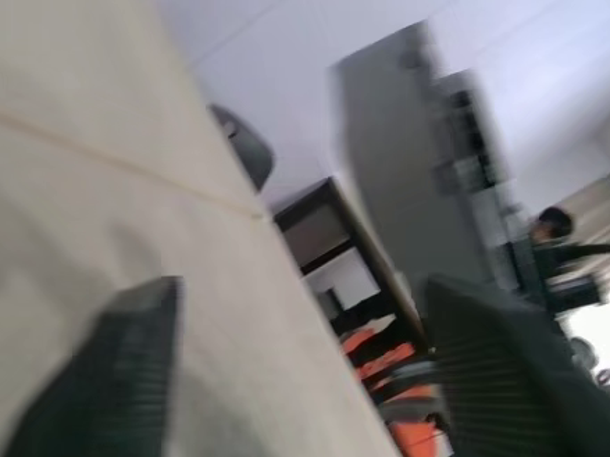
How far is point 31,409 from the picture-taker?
2.56 inches

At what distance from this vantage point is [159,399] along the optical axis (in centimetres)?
8.3

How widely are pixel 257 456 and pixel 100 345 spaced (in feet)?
0.800

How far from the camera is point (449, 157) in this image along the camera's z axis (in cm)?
12.7

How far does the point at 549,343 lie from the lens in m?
0.074

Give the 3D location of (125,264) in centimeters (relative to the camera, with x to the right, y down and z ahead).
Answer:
(-9.3, 1.9, 27.3)

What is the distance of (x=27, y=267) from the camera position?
199mm

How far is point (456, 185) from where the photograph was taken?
0.128 metres

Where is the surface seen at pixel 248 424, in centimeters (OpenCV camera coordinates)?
(-3.2, 11.1, 30.2)

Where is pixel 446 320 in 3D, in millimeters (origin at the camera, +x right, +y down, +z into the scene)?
(25, 16, 99)

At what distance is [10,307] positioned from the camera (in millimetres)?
179

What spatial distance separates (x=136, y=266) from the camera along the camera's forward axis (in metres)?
0.284

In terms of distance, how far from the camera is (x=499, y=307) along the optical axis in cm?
8.3
